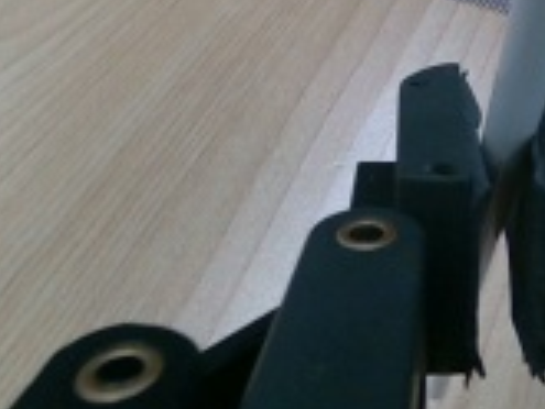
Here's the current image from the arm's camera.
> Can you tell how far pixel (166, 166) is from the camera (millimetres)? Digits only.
211
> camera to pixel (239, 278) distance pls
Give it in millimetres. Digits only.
191
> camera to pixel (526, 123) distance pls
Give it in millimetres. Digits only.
84
